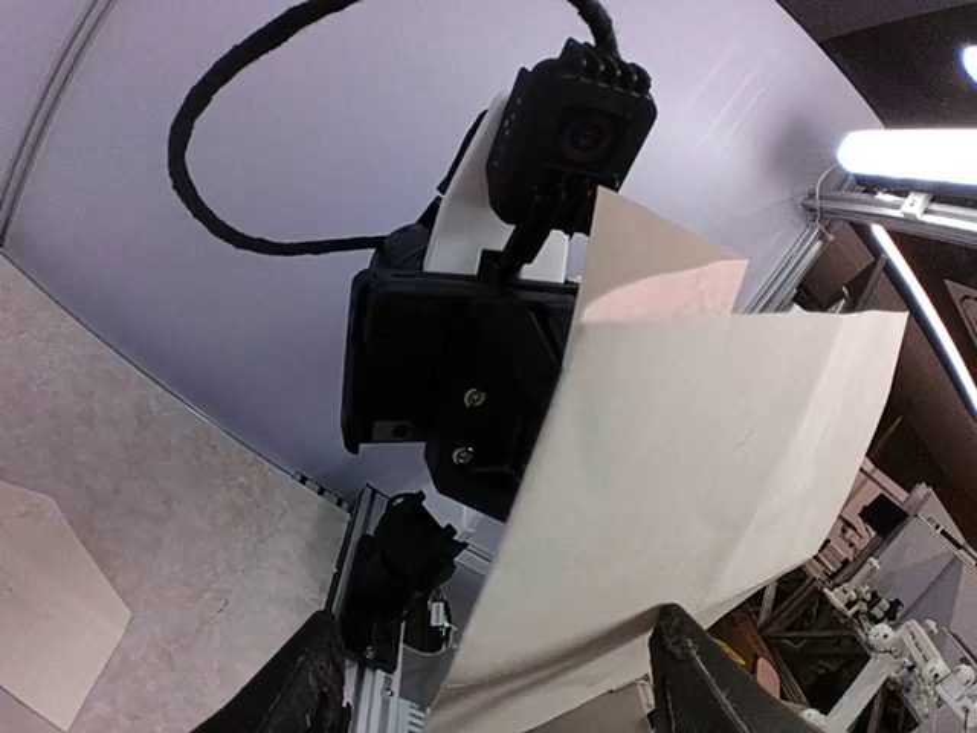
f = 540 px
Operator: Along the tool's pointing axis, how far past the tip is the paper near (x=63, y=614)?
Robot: 0.122 m.
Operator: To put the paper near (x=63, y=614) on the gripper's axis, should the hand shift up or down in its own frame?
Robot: Down.
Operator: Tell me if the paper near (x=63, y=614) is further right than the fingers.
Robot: No.
